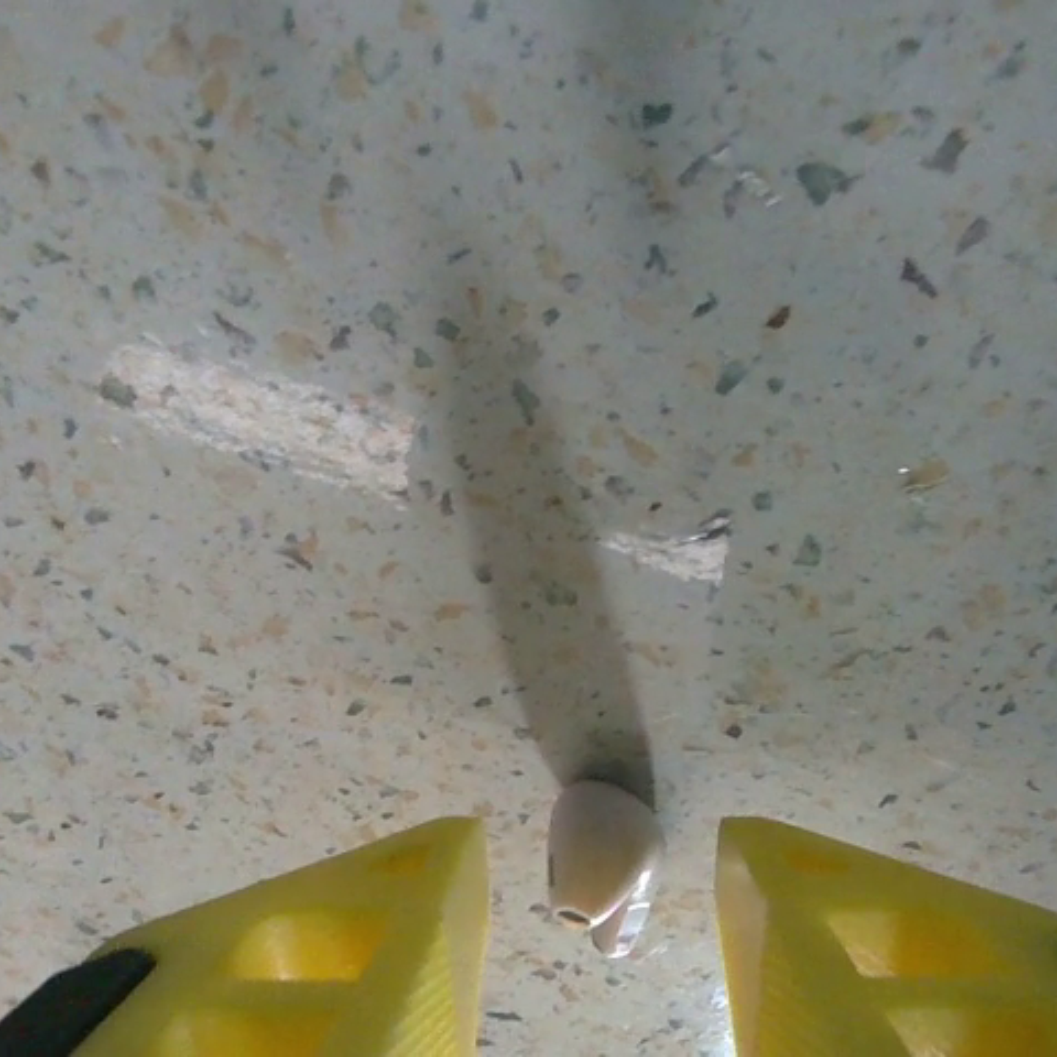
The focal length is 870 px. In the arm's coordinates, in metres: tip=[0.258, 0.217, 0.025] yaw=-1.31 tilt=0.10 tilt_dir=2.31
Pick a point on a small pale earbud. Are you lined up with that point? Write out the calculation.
Small pale earbud: at (606, 835)
Going straight down, the gripper lands at: (606, 785)
Gap right in the image ≈ 0.000 m
Gap up in the image ≈ -0.004 m
Image right, in the arm's axes = (cos(yaw), sin(yaw)) = (cos(-1.31), sin(-1.31)) = (0.258, -0.966)
Image up, in the arm's axes = (-sin(yaw), cos(yaw)) = (0.966, 0.258)
Move = gap right × image right + gap up × image up = 0.000 × (0.258, -0.966) + (-0.004) × (0.966, 0.258) = (-0.004, -0.001) m
Target = tip + move = (0.258, 0.217) + (-0.004, -0.001) = (0.254, 0.216) m
Distance to move = √((-0.004)² + (-0.001)²) = 0.004 m
Lined up (within 0.02 m)? 0.004 < 0.02, so yes
